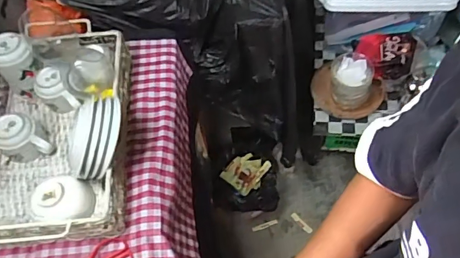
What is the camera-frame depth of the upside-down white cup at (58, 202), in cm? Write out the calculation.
Edge pixels: (30, 199), (95, 199)
Real size across the view: about 11.3 cm
Size in pixels = 95 - 30 = 65 px
Focal length: about 440 px
Depth = focal length * real size / size in pixels = 440 * 11.3 / 65 = 76.5 cm
